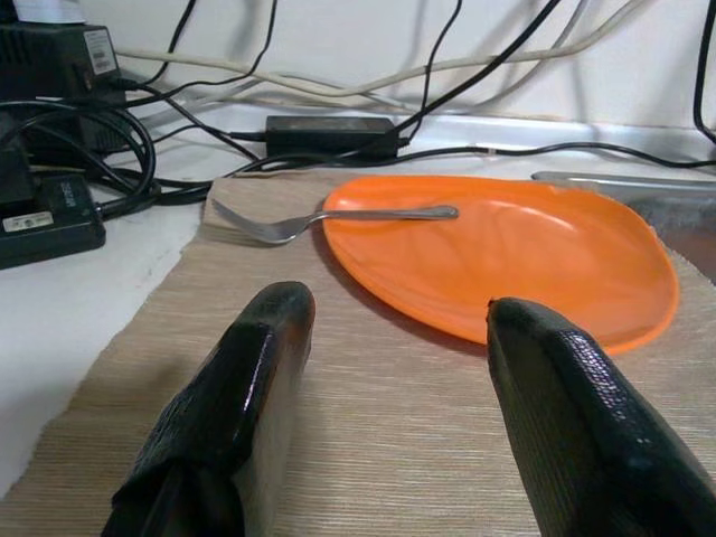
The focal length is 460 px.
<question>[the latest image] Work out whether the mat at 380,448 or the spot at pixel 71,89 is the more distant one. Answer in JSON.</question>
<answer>{"value": "spot at pixel 71,89"}</answer>
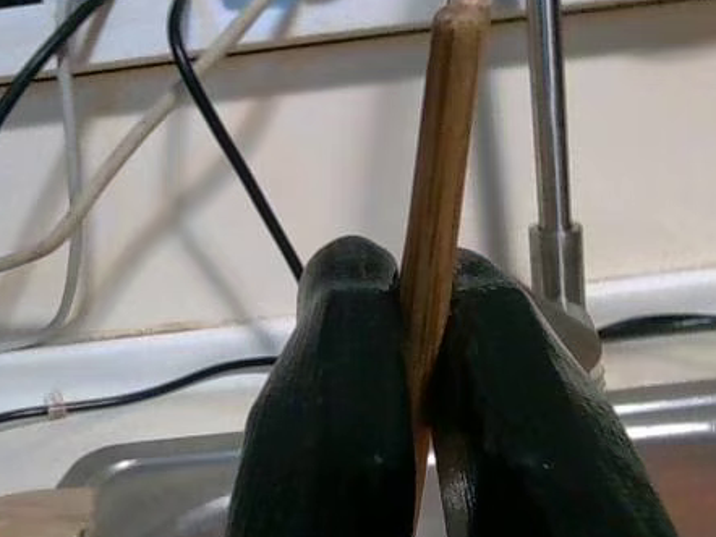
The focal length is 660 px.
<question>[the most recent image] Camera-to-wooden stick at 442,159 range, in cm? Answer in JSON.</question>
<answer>{"value_cm": 6.5}</answer>
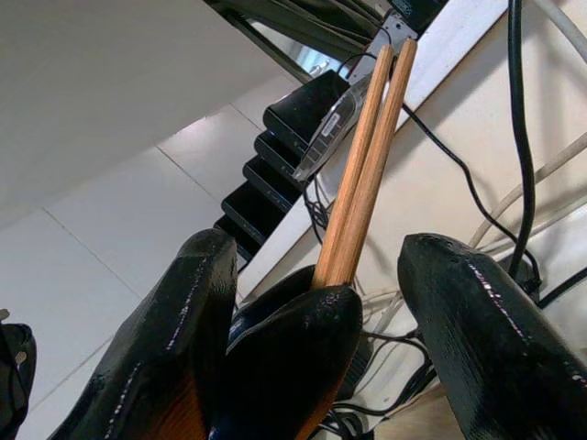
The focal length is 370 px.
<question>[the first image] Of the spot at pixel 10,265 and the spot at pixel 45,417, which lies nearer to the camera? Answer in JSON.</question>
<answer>{"value": "spot at pixel 45,417"}</answer>
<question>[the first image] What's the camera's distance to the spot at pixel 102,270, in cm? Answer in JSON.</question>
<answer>{"value_cm": 27.5}</answer>
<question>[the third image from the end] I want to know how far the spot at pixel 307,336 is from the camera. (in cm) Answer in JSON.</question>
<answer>{"value_cm": 9.9}</answer>
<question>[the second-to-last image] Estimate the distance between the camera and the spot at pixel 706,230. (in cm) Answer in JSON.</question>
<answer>{"value_cm": 40.7}</answer>
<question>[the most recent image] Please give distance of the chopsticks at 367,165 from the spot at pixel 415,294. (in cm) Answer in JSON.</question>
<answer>{"value_cm": 4.4}</answer>
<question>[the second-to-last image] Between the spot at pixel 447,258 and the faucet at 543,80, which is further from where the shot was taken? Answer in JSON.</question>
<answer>{"value": "faucet at 543,80"}</answer>
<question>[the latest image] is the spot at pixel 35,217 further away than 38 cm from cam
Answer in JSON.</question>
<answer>{"value": true}</answer>
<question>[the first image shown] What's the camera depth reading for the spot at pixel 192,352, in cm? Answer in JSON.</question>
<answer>{"value_cm": 21.2}</answer>
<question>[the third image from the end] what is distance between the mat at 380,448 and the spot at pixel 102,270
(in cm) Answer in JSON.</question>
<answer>{"value_cm": 20.6}</answer>
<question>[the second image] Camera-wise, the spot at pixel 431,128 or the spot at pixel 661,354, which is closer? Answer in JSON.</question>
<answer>{"value": "spot at pixel 431,128"}</answer>
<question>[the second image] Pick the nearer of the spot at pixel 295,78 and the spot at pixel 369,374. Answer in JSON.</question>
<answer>{"value": "spot at pixel 369,374"}</answer>
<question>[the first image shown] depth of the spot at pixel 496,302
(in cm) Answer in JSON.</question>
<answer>{"value_cm": 10.1}</answer>
